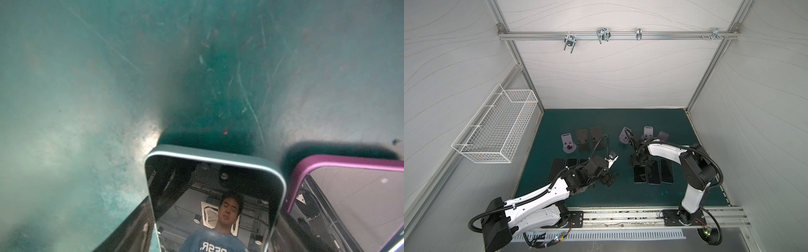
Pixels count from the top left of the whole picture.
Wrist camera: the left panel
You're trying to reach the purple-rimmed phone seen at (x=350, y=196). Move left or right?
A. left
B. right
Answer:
B. right
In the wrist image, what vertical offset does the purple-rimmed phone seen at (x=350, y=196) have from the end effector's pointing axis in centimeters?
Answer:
1.4 centimetres up
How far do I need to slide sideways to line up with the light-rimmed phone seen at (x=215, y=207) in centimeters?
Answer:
0.4 centimetres to the right
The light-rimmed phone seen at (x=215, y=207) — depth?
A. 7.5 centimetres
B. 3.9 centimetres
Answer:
A. 7.5 centimetres
